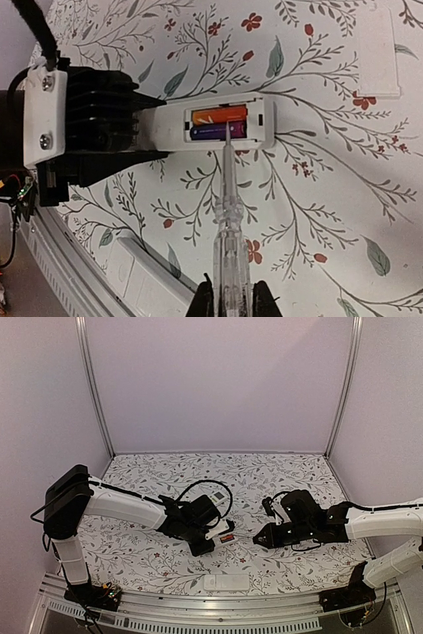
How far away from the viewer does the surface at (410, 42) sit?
0.132 meters
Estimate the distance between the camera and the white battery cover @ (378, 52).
0.144 meters
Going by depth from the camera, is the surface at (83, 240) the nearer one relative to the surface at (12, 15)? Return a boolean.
True
